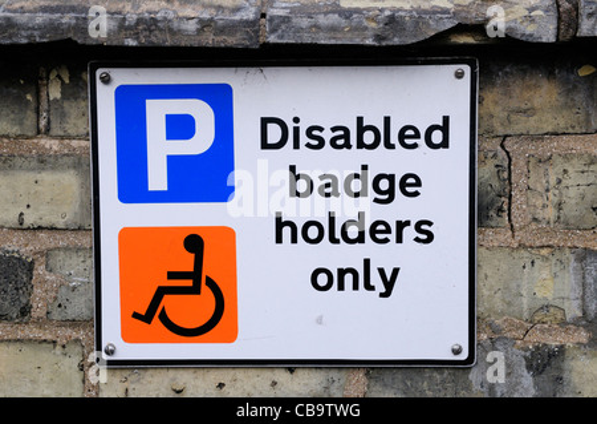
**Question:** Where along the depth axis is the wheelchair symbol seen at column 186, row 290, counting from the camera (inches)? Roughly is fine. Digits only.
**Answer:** 31

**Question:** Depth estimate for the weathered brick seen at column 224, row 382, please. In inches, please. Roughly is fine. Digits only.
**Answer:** 32

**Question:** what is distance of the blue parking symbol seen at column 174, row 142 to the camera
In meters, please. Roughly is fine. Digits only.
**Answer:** 0.78

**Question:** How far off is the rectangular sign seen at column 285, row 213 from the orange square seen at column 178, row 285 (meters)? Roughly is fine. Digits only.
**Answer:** 0.11

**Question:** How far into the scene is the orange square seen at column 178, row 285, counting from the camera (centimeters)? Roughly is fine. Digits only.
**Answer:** 79

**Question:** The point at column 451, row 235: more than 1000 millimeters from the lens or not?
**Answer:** No.

